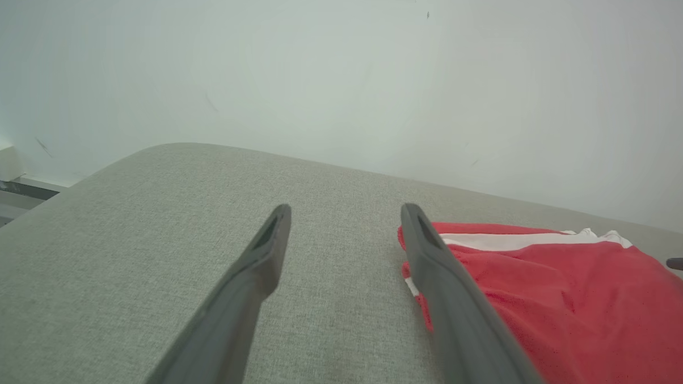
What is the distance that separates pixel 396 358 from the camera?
183 mm

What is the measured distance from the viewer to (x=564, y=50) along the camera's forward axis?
0.487 metres

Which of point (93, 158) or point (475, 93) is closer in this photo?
point (475, 93)

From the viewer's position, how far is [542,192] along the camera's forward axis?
611mm

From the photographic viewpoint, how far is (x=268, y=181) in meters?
0.361

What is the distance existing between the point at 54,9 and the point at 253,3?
0.420 metres

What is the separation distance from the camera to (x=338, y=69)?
1.768 feet

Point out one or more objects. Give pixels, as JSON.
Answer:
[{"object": "garment", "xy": [546, 283]}]

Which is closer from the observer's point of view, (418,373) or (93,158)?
(418,373)

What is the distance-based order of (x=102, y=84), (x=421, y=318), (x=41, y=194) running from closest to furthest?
(x=421, y=318) < (x=102, y=84) < (x=41, y=194)

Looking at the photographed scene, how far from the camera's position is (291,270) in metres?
0.233

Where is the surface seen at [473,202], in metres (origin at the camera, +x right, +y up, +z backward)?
(0.196, -0.015, -0.404)

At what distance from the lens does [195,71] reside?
56.3 cm

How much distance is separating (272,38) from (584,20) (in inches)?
21.83

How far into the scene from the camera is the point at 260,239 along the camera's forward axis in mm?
89

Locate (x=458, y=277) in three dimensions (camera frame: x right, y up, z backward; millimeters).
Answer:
(32, -23, -73)

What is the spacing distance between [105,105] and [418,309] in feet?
2.518

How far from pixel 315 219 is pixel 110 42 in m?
0.607
